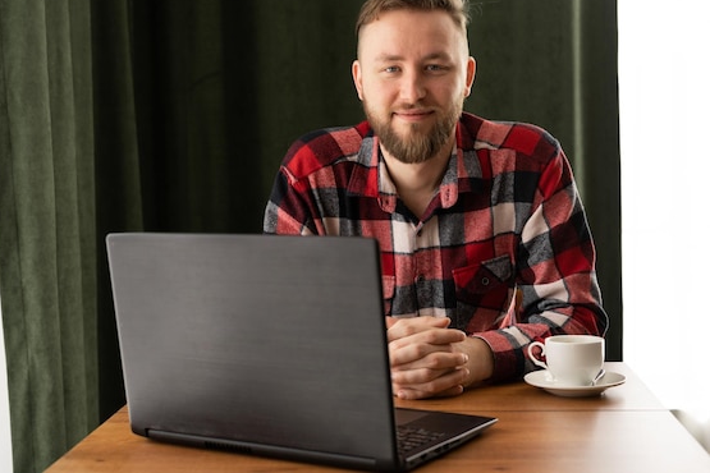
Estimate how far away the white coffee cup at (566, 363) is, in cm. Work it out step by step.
Edges: (528, 354), (605, 354)
Physical size ≈ 10.6 cm
Size in the image = 605 − 528 = 77 px
Focal length ≈ 980 px
Distance = focal length × physical size / size in the image = 980 × 10.6 / 77 = 134.9 cm
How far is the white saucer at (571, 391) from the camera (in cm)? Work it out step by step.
Edges: (523, 379), (626, 380)
Physical size ≈ 14.1 cm
Size in the image = √((626 − 523)² + (380 − 379)²) = 103 px
Distance = focal length × physical size / size in the image = 980 × 14.1 / 103 = 134.2 cm
